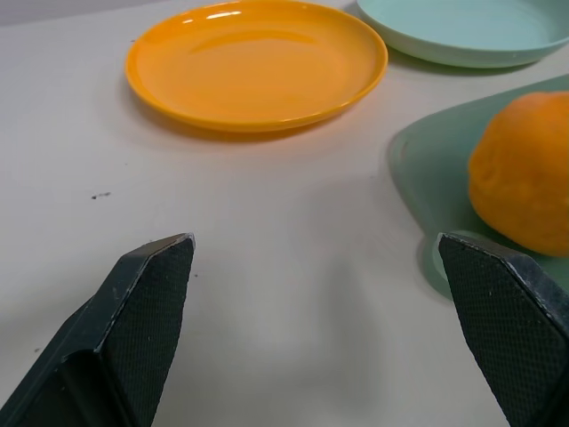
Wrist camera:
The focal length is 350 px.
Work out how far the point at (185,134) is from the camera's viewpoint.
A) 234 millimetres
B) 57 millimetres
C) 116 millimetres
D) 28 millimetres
A)
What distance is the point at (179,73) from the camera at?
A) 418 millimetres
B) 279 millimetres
B)
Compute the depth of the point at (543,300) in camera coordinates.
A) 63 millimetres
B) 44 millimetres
A)
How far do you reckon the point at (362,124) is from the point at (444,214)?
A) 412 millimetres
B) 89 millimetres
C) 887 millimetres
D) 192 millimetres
B)
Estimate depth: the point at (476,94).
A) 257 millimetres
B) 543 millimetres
A)
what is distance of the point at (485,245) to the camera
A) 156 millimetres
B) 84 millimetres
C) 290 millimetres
B)
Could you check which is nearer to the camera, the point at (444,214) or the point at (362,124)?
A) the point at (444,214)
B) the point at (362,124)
A)
